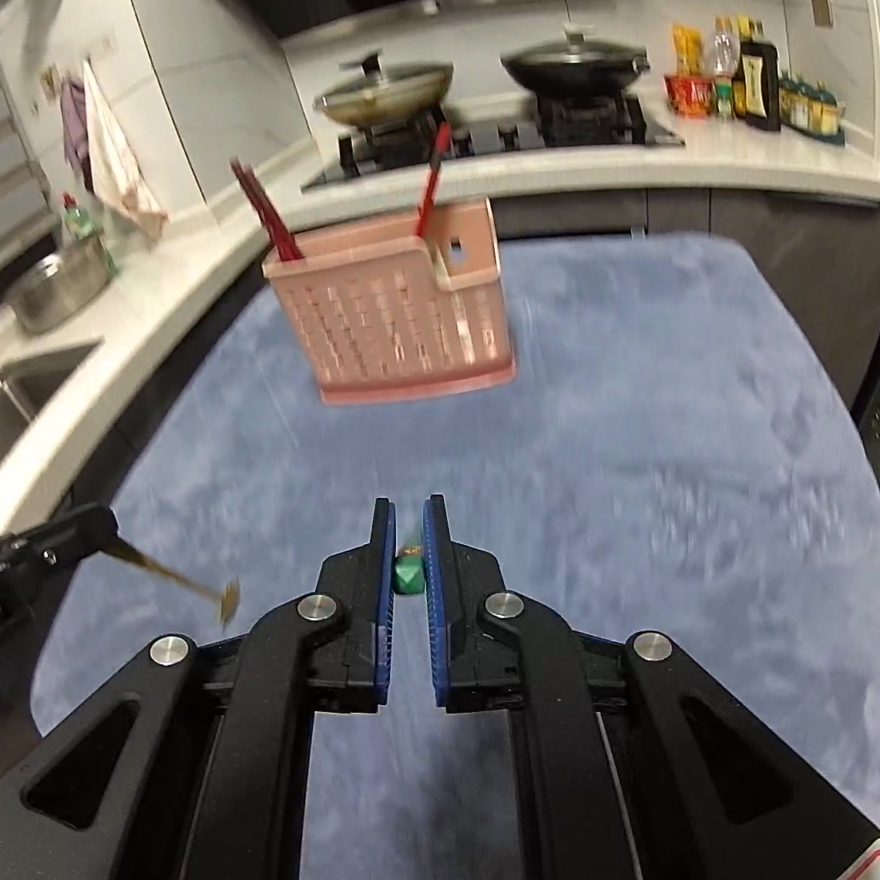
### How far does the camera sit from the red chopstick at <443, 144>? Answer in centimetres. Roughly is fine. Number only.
33

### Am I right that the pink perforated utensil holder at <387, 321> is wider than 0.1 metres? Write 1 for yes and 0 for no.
1

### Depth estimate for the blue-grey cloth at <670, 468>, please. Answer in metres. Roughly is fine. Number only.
0.31

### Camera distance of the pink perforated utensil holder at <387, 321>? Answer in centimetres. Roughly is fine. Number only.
38

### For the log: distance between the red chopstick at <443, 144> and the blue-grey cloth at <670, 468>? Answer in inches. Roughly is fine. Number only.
12

